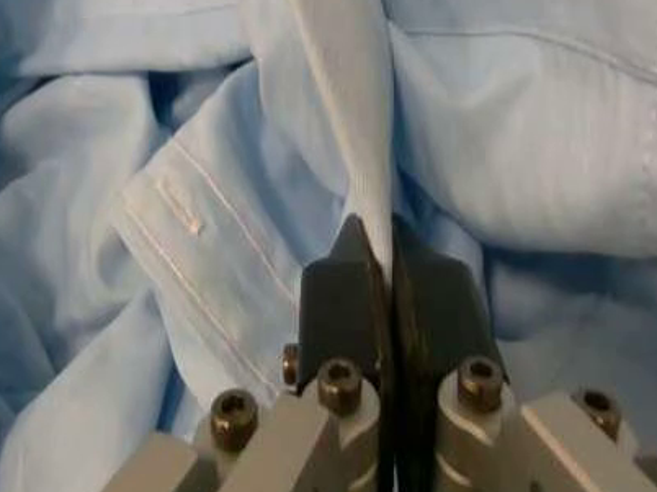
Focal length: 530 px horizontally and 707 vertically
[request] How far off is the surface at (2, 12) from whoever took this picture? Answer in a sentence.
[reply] Along the camera's viewing axis, the surface at (2, 12) is 0.239 meters out.
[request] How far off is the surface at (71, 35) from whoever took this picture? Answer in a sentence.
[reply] Along the camera's viewing axis, the surface at (71, 35) is 0.237 meters out.
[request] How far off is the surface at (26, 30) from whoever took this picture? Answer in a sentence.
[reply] Along the camera's viewing axis, the surface at (26, 30) is 0.240 meters out.
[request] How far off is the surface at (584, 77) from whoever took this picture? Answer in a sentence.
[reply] Along the camera's viewing axis, the surface at (584, 77) is 0.133 meters out.
